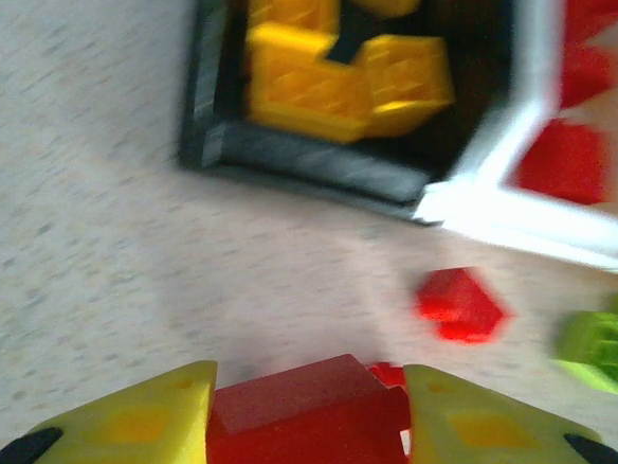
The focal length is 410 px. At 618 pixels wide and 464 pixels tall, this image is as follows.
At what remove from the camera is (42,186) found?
0.175 meters

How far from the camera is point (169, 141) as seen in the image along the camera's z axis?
0.193 metres

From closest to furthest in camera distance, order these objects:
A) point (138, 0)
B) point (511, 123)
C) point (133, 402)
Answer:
point (133, 402)
point (511, 123)
point (138, 0)

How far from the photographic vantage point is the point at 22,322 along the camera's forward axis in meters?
0.165

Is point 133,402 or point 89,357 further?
point 89,357

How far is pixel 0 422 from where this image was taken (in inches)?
6.21

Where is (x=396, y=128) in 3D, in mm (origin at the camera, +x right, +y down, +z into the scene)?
(43, -51, 203)

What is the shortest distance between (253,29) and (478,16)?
0.313 feet

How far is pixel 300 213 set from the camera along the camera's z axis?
0.672 feet

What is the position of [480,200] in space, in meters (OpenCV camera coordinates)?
(0.075, -0.014, 0.180)

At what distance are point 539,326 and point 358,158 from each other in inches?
5.96

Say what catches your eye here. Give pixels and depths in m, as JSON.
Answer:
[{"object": "black bin", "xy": [285, 162], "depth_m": 0.168}, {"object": "red lego", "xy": [305, 432], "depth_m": 0.081}]

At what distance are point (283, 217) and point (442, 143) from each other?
0.081 metres

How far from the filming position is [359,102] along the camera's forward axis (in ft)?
0.606

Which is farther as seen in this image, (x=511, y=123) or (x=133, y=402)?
(x=511, y=123)

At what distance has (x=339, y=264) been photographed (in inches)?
8.11

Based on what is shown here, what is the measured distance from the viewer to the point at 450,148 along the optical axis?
0.175 m

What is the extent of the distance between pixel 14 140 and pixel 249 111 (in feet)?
0.338
